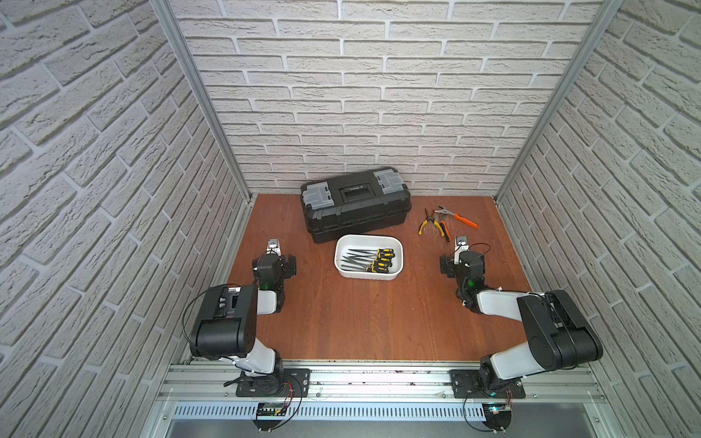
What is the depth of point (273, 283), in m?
0.742
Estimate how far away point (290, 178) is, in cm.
119.2
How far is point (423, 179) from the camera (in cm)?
120.5
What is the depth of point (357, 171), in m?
1.165
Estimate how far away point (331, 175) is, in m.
1.193
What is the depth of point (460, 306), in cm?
90.7
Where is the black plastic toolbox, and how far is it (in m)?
(375, 199), 0.980 m
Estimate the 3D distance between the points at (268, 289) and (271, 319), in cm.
18.6
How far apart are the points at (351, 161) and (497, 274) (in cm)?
72.8
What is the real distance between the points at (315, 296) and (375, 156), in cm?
61.1
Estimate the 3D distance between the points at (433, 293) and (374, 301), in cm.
21.2
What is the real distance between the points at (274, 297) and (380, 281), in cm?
40.2
